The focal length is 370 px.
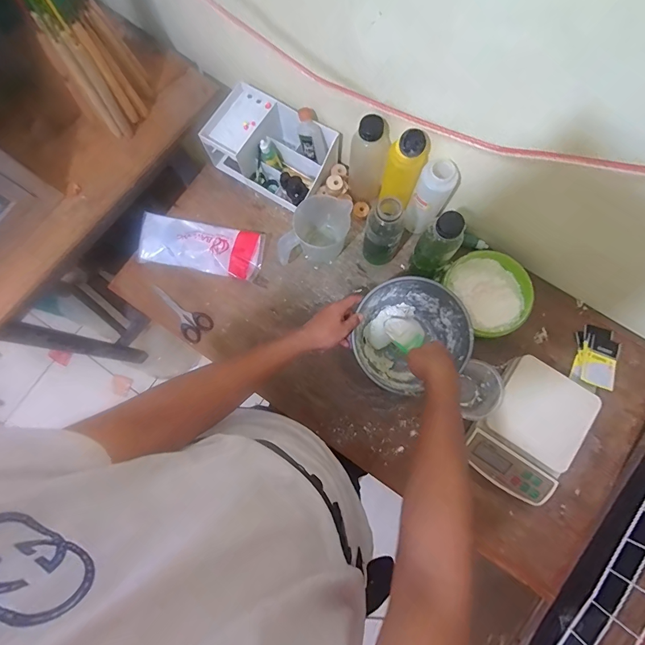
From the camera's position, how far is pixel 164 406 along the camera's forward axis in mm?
406

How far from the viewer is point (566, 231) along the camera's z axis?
0.668 meters

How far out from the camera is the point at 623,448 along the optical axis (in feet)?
2.165

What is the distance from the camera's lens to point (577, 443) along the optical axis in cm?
61.3

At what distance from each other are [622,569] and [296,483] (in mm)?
594

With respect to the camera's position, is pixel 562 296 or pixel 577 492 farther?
pixel 562 296

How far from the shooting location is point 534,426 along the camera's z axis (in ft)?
2.052

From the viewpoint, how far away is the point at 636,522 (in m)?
0.626

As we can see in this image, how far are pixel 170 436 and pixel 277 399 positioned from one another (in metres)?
0.323

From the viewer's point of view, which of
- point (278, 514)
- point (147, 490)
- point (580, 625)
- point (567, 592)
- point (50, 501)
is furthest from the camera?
point (567, 592)

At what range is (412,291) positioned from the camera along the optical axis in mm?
676

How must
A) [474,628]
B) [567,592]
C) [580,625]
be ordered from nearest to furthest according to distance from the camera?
1. [580,625]
2. [567,592]
3. [474,628]

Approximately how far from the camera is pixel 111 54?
0.642 metres

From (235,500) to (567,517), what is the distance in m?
0.613

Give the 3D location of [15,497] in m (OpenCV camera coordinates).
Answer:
(-0.199, 0.114, 0.239)

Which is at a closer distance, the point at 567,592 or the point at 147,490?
the point at 147,490

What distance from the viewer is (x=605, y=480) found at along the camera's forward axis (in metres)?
0.644

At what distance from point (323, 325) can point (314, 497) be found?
243 mm

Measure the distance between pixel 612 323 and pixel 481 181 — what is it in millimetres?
381

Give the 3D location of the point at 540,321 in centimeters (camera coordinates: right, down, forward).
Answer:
(42.0, -0.2, 71.2)

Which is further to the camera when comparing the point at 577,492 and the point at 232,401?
the point at 577,492

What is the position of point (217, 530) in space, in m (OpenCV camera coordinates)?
(-0.083, 0.164, 0.290)

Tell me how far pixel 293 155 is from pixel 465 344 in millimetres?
509
